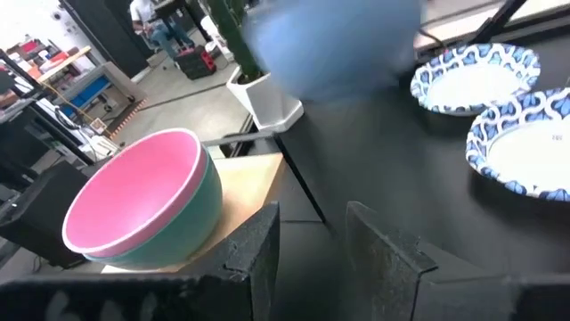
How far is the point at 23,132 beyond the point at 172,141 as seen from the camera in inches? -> 112.2
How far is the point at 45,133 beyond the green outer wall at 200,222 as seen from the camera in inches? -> 120.6
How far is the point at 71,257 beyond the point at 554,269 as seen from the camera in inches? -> 75.2
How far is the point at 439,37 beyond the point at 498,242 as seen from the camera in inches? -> 13.1
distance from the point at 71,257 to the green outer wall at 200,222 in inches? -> 101.8
